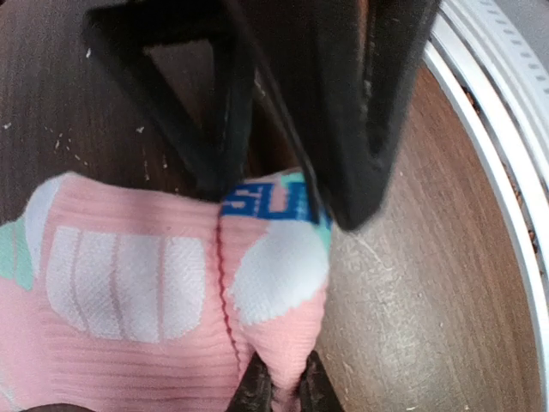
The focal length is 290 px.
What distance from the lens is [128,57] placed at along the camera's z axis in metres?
0.071

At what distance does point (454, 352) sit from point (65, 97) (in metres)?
0.236

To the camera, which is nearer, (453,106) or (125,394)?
(125,394)

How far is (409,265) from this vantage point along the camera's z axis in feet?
0.368

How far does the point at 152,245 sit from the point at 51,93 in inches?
4.83

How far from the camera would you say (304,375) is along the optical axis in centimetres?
7.7

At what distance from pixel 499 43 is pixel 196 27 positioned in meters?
0.210

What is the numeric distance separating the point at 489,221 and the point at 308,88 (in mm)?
131

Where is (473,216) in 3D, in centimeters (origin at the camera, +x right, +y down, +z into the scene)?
(9.2, 0.1, 11.9)

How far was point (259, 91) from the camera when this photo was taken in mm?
125

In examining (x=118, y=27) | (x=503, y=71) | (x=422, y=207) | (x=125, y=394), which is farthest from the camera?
(x=503, y=71)

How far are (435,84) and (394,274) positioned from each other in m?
0.106

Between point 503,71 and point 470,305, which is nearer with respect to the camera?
point 470,305

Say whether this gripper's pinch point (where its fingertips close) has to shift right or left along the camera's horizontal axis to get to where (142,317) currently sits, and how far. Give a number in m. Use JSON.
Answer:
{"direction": "left", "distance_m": 0.051}

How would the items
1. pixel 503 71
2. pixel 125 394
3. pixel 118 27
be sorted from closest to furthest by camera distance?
pixel 118 27
pixel 125 394
pixel 503 71

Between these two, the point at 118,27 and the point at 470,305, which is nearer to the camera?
the point at 118,27

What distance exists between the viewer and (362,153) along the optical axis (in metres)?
0.047

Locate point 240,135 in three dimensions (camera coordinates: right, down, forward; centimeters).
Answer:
(-1.5, -2.9, 10.2)

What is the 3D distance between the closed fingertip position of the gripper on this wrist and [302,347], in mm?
18

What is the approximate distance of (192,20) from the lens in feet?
0.260

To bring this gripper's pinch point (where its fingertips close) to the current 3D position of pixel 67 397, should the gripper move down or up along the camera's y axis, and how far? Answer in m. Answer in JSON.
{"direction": "down", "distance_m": 0.030}

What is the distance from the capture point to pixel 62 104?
0.120 metres

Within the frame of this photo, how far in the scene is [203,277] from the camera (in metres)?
0.095

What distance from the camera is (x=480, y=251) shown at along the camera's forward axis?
115mm

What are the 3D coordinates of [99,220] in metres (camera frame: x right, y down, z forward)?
(-0.068, 0.002, 0.093)

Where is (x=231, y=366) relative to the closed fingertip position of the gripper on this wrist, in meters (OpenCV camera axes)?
(-0.020, 0.003, 0.002)

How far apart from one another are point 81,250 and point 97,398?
6.6 cm
